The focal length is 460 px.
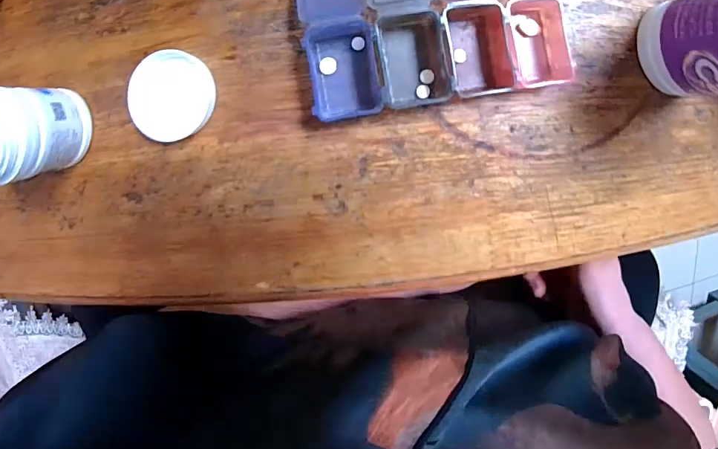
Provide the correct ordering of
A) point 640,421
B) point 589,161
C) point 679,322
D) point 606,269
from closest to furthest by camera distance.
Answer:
point 589,161, point 640,421, point 606,269, point 679,322

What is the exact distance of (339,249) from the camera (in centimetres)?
21.1

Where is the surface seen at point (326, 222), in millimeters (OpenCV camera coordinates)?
(-15, -1, 208)

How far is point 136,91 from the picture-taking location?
179 mm

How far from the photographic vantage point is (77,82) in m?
0.190

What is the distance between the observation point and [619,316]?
33.8cm

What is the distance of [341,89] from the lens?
19.1 centimetres

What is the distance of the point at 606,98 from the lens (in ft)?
0.642

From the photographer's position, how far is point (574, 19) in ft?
0.605

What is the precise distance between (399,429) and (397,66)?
16.6cm

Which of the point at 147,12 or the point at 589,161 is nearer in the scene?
the point at 147,12

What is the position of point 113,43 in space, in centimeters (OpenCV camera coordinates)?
(-12.1, -8.2, 18.5)

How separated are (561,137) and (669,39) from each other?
7.2 cm

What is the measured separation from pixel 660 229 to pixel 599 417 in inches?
4.51

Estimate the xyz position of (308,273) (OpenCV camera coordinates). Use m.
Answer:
(-0.024, 0.023, 0.215)

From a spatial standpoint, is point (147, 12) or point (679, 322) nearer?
point (147, 12)

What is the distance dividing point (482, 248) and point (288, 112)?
0.110 metres

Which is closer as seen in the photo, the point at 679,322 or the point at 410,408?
the point at 410,408

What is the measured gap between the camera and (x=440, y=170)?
0.667 feet

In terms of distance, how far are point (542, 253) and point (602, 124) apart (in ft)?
0.232

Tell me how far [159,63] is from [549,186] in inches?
7.44

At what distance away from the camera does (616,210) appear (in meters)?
0.210

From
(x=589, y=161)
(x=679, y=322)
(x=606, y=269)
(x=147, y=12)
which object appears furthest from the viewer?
(x=679, y=322)
